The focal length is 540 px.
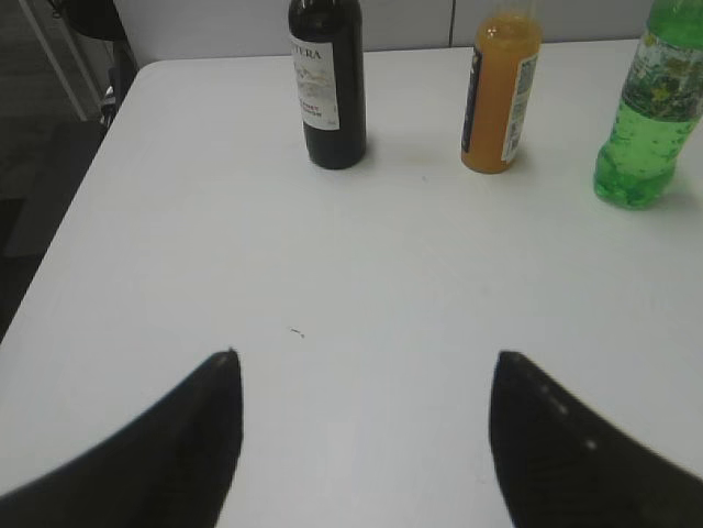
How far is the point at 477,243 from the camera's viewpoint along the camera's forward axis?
0.459m

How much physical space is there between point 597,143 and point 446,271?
0.752 feet

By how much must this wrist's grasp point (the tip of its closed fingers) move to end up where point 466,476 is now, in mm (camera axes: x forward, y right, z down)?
(214, 66, 108)

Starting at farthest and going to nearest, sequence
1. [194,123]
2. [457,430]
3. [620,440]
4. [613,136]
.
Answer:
[194,123], [613,136], [457,430], [620,440]

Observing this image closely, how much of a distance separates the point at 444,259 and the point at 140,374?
0.249 m

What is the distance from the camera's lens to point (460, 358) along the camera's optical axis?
387mm

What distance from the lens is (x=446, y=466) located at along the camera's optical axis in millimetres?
338

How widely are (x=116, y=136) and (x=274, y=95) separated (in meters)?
0.174

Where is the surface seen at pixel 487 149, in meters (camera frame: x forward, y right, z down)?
(0.491, 0.120, -0.090)

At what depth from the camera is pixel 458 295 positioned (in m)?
0.423

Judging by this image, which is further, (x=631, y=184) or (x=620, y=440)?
(x=631, y=184)

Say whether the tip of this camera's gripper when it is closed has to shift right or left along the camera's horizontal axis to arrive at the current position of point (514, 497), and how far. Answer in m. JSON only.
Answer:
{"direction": "right", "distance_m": 0.028}

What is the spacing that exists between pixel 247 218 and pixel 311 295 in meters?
0.107

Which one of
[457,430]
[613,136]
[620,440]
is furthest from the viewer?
[613,136]

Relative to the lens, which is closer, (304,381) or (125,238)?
(304,381)

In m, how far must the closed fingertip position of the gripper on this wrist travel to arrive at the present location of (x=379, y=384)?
0.263

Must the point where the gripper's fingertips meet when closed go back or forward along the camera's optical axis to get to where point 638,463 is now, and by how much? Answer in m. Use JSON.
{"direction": "back", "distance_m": 0.044}

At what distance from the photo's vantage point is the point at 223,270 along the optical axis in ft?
1.467

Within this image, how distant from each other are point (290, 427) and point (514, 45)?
0.324 m

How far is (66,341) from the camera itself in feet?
1.320

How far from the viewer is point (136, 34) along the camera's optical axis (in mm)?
646

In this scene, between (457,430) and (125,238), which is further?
(125,238)

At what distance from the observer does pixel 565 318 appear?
404 mm

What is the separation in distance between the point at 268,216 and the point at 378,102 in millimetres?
204

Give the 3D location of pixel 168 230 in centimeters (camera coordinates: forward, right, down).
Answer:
(47.7, -16.5, -1.6)

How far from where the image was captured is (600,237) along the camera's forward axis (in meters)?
0.456

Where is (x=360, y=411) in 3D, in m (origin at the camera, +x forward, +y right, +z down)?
(0.363, 0.004, 0.110)
